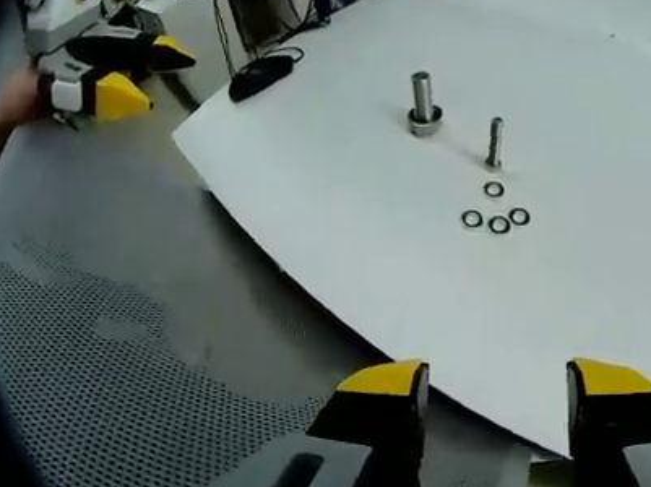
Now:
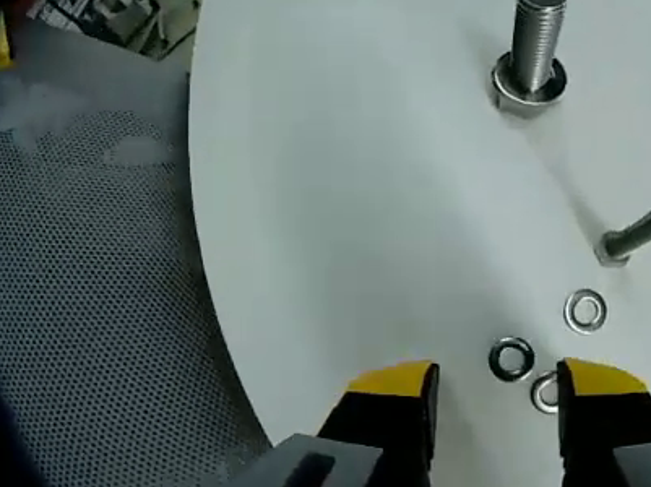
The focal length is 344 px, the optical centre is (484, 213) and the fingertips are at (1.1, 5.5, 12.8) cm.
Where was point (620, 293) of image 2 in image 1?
[506, 178]
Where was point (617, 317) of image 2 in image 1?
[510, 187]
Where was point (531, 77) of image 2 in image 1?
[426, 114]
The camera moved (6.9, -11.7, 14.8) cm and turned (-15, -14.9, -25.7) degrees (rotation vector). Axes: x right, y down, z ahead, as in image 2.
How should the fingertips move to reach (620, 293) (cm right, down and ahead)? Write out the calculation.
In image 1: (506, 178)
Lens distortion: small
Without the rotation = (506, 178) rotated by (15, 14.9, 25.7) degrees = (638, 117)
Parallax in y = 117 − 293 = -176 px
Pixels from centre = 117 − 213 = -96 px
Depth = (focal length × move down − pixels from centre × move ahead) ÷ parallax = (344 × (-11.7) − (-96) × 14.8) ÷ (-176) = (-4024.8 − (-1420.8)) ÷ (-176) = -2604 ÷ (-176) = 14.8 cm
Right of the camera ≈ 6.3 cm
Down from the camera ≈ 3.7 cm
From the fingertips = (right, down, depth) − fingertips = (6.3, 3.7, 14.8) − (1.1, 5.5, 12.8) = (5.2, -1.8, 2.0) cm
Would closing now pinch that exact spot? no
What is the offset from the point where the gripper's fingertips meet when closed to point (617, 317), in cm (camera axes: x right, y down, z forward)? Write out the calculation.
In image 1: (510, 187)
Lens distortion: noticeable, but triangulation still works here
Without the rotation = (510, 187) rotated by (15, 14.9, 25.7) degrees = (637, 128)
Parallax in y = 128 − 317 = -189 px
Pixels from centre = 128 − 213 = -85 px
Depth = (focal length × move down − pixels from centre × move ahead) ÷ parallax = (344 × (-11.7) − (-85) × 14.8) ÷ (-189) = (-4024.8 − (-1258)) ÷ (-189) = -2766.8 ÷ (-189) = 14.6 cm
Right of the camera ≈ 6.2 cm
Down from the camera ≈ 4.8 cm
From the fingertips = (right, down, depth) − fingertips = (6.2, 4.8, 14.6) − (1.1, 5.5, 12.8) = (5.1, -0.7, 1.8) cm
Would closing now pinch that exact spot? no
